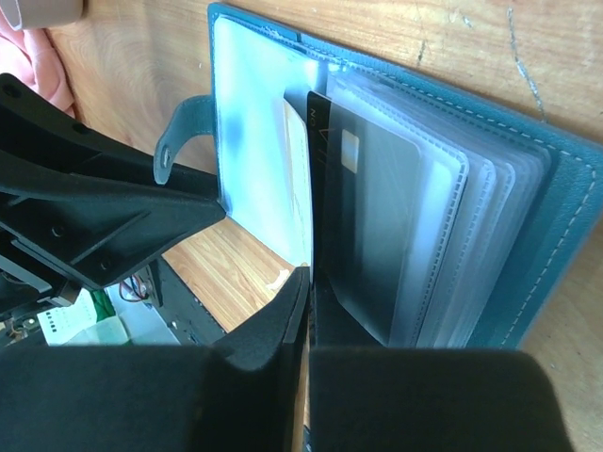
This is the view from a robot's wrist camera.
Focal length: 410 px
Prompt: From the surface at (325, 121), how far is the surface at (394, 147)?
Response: 3 cm.

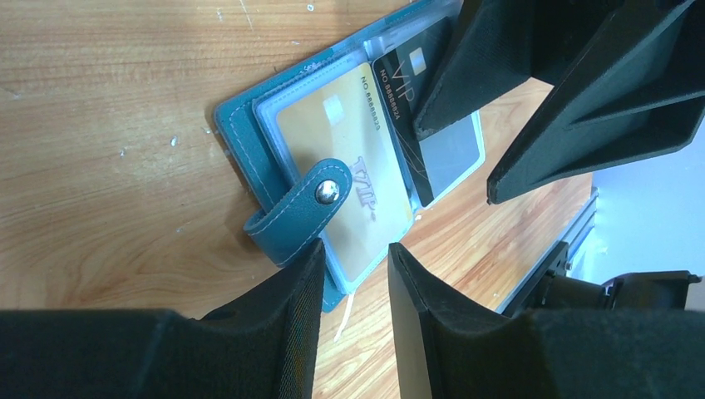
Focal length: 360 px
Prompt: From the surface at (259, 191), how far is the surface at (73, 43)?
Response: 7 cm.

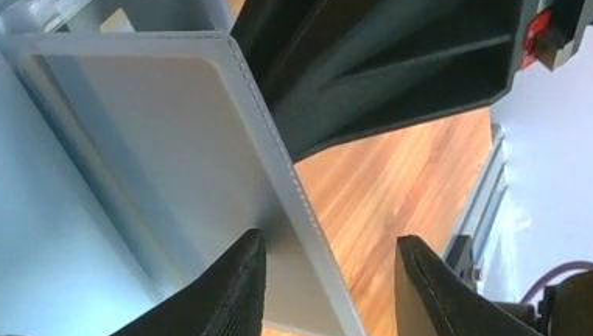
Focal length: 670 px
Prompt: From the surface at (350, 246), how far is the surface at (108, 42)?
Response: 23 cm.

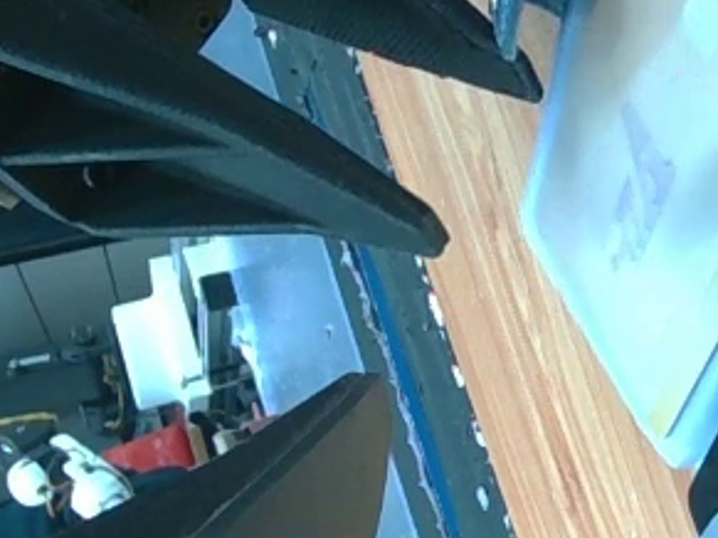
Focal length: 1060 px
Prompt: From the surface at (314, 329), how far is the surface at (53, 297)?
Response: 406 cm.

